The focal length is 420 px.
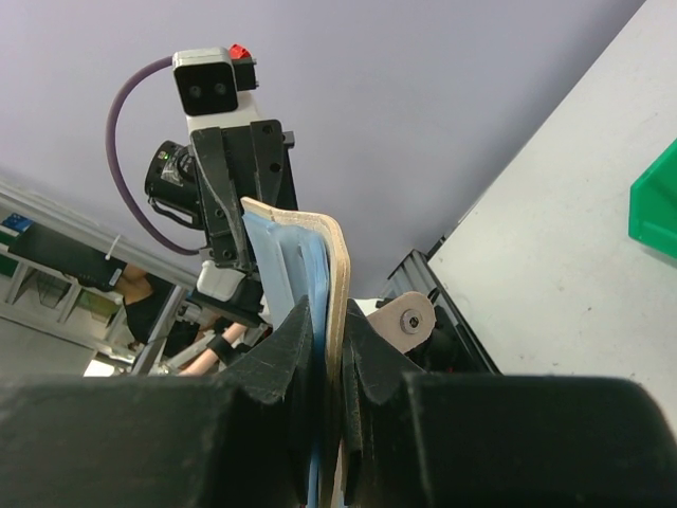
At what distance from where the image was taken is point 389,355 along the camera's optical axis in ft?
0.30

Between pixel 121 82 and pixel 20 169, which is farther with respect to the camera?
pixel 20 169

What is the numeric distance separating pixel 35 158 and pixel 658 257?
3.084ft

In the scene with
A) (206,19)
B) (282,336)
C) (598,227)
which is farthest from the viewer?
(206,19)

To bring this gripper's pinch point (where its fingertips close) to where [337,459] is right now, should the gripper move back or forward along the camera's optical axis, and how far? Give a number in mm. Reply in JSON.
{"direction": "back", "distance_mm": 40}

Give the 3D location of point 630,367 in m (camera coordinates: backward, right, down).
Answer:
(-0.440, 0.315, 0.123)

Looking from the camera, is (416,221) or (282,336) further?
(416,221)

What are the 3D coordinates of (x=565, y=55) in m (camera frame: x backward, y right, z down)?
(-0.717, 0.399, -0.343)

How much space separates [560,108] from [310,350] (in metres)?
0.80

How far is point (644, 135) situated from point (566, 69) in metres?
0.24

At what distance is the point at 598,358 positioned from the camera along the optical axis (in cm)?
47.3

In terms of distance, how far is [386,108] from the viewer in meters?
0.74

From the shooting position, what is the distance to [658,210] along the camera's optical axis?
457 mm

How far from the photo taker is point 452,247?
80.6 centimetres

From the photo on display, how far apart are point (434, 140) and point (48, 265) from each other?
83.6 centimetres

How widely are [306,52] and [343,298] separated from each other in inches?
26.04

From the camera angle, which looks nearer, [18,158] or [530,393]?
[530,393]

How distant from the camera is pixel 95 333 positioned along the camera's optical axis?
289.6 centimetres

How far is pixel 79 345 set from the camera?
9.670ft

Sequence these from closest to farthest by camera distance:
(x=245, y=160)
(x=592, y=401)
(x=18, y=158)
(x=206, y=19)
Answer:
1. (x=592, y=401)
2. (x=245, y=160)
3. (x=206, y=19)
4. (x=18, y=158)

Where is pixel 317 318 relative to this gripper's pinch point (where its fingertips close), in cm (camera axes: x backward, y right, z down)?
(3.6, -0.2, -0.1)

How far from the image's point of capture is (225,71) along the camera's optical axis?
30.9 cm

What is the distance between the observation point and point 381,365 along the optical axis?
0.08 meters

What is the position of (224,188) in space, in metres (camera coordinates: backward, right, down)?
(-0.276, -0.074, -0.042)

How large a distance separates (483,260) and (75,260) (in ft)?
2.69

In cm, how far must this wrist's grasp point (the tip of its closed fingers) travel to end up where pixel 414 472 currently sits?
11.5

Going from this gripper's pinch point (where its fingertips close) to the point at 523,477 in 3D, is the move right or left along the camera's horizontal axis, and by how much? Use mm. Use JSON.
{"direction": "right", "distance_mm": 16}
